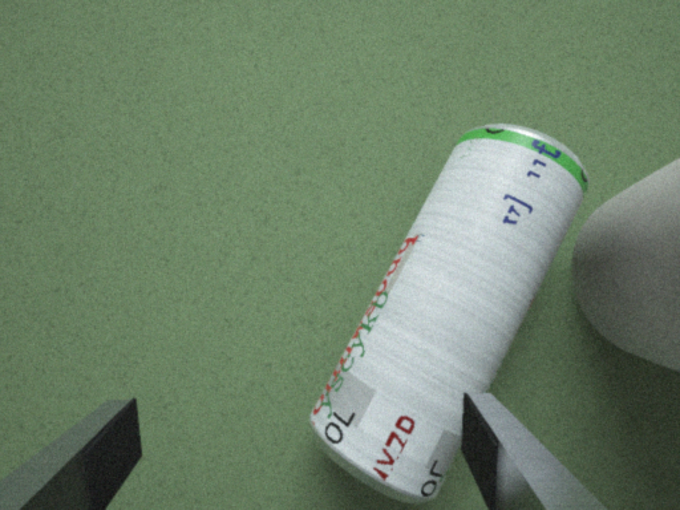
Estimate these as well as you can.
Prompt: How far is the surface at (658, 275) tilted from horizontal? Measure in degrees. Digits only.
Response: 86

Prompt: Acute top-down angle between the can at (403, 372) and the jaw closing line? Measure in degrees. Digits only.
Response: 60

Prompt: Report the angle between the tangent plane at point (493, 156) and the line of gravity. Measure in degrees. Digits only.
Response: 55

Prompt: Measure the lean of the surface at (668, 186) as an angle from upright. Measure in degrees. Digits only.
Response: 4

